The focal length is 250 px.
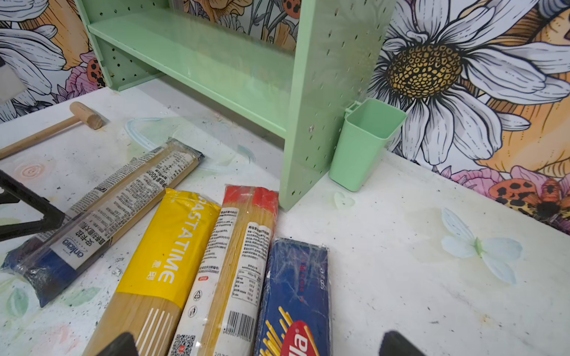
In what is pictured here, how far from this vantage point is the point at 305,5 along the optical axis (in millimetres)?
212

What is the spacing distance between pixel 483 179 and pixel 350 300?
0.342 meters

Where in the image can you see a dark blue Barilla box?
[294, 315]

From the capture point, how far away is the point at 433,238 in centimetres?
37.2

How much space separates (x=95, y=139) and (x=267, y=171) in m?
0.329

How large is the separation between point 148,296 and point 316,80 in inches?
10.42

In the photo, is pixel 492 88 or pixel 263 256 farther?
pixel 492 88

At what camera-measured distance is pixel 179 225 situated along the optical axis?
0.957ft

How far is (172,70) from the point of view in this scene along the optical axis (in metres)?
0.368

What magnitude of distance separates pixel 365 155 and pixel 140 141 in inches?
15.29

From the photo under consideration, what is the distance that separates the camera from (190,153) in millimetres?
397

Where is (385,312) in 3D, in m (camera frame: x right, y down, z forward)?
(0.113, 0.145, 0.285)

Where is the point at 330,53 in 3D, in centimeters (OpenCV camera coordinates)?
(4.3, -11.4, 26.6)

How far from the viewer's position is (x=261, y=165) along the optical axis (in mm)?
437

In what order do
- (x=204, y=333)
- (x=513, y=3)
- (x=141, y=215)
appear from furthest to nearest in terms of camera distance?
1. (x=513, y=3)
2. (x=141, y=215)
3. (x=204, y=333)

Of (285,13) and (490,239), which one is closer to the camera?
(490,239)

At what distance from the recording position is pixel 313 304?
0.238 m

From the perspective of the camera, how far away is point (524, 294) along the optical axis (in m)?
0.329
